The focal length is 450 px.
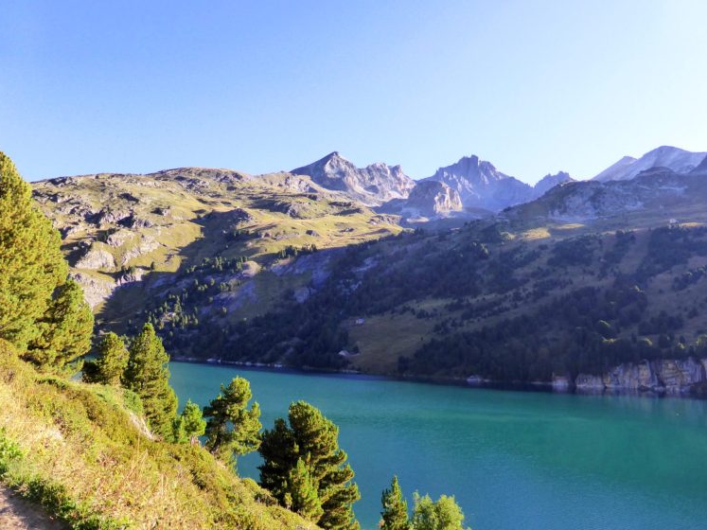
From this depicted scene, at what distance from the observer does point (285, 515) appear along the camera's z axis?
2074cm

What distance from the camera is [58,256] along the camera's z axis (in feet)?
115

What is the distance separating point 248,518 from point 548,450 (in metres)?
72.8

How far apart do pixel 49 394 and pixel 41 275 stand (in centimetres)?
1652

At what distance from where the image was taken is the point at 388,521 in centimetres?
3104

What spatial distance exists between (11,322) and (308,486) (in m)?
22.1

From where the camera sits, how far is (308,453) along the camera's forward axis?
30.8m

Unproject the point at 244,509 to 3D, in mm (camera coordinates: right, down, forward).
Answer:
(-4042, 9067, 16459)

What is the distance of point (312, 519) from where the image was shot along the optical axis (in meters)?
27.7

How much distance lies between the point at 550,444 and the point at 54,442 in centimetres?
8247

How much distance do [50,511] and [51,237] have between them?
33.2m

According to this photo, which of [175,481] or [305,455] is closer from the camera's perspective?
[175,481]

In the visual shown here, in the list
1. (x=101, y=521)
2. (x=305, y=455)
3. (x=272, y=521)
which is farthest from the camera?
(x=305, y=455)

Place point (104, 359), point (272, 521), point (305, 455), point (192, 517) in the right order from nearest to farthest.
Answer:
1. point (192, 517)
2. point (272, 521)
3. point (305, 455)
4. point (104, 359)

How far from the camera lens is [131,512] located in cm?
982

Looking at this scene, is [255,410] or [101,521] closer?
[101,521]

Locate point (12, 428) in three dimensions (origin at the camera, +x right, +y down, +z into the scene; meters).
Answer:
(-9.50, 4.55, 12.29)

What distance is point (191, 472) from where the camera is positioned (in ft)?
62.9

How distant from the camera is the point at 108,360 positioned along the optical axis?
136 feet

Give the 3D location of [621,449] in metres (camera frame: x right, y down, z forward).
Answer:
(45.37, 31.22, 76.22)

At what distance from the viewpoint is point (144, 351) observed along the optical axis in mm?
44484

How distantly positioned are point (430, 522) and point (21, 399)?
98.0 ft
